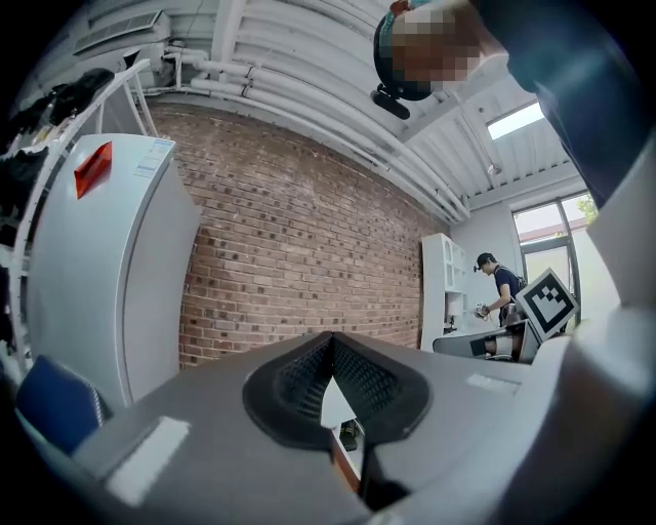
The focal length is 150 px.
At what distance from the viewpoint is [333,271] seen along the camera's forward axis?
1137 millimetres

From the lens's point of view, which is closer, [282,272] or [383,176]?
[282,272]

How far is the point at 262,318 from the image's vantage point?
854 mm

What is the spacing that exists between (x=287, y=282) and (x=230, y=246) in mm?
416

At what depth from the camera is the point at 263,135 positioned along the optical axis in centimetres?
101.6

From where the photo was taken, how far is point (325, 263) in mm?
1116

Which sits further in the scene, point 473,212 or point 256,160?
point 473,212

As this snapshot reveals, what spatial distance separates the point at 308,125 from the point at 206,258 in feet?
4.10

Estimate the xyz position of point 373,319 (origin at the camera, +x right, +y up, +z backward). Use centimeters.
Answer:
(36.6, -52.9, -125.6)

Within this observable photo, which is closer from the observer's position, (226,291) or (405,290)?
(226,291)

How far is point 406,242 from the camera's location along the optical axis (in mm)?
1646

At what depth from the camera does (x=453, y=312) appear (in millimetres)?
1637

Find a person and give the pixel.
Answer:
(501, 287)

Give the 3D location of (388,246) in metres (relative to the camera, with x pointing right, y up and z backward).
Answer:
(0.577, 0.115, -1.485)

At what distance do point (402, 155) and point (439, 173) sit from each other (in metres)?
0.94

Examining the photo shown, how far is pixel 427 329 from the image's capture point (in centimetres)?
144.2

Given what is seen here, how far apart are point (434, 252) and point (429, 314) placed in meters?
0.69

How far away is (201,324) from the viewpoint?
67.8 cm
